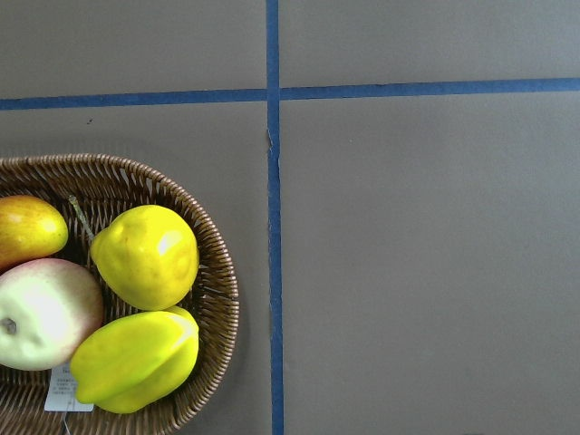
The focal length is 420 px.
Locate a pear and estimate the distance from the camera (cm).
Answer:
(146, 256), 27.6 cm

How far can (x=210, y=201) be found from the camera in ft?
1.16

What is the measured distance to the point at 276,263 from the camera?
1.159 feet

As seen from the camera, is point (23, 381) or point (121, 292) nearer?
point (121, 292)

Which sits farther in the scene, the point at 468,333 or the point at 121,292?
the point at 468,333

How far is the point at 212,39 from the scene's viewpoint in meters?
0.35

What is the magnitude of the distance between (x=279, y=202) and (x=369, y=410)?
19.1 cm

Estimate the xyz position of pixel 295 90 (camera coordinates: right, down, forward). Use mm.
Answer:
(4, -104, 346)

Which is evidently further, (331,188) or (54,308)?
(331,188)

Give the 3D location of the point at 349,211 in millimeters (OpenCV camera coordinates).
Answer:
(48, -4, 348)

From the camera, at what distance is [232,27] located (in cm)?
34.7

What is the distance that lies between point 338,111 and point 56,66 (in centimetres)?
24.5

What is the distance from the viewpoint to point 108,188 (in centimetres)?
33.8

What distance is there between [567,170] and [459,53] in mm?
128

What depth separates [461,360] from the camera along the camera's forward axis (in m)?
0.35

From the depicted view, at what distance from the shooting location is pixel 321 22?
0.34 metres

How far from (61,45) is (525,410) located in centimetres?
49.7

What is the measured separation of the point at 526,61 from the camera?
0.33 metres
